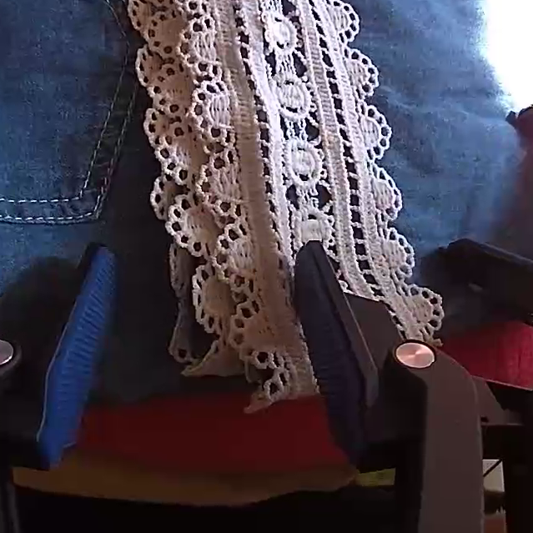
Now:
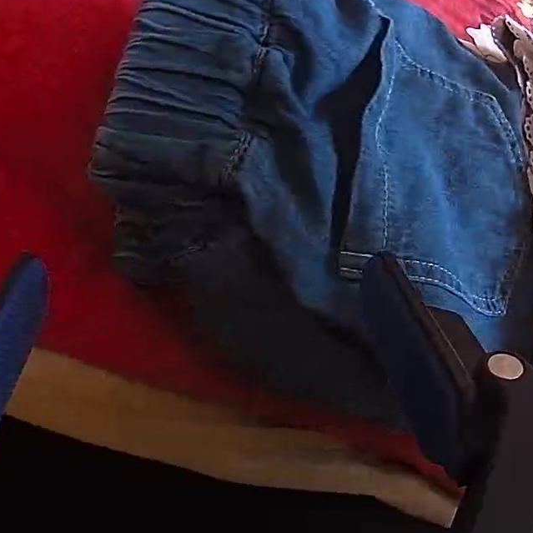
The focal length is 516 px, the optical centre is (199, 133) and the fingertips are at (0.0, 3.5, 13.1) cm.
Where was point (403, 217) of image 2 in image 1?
out of view
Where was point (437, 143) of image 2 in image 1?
out of view
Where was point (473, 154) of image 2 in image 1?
[26, 2]
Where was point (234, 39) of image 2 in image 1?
out of view
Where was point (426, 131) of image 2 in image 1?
out of view
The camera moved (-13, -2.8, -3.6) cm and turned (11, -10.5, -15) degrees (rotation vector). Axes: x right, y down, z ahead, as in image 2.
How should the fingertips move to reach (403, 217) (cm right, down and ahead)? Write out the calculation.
Same point in image 1: out of view, so can't triangulate
Depth by eye ≈ 14.6 cm
Right of the camera ≈ 6.2 cm
Down from the camera ≈ 2.5 cm
From the fingertips = (right, down, depth) - fingertips = (6.2, 2.5, 14.6) - (0.0, 3.5, 13.1) = (6.2, -1.0, 1.5) cm
Between the fingers? no
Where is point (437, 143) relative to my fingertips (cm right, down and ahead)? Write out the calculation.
Same point in image 1: out of view, so can't triangulate
Depth by eye ≈ 19.5 cm
Right of the camera ≈ 9.7 cm
Down from the camera ≈ 0.4 cm
From the fingertips = (right, down, depth) - fingertips = (9.7, 0.4, 19.5) - (0.0, 3.5, 13.1) = (9.7, -3.1, 6.4) cm
Between the fingers? no
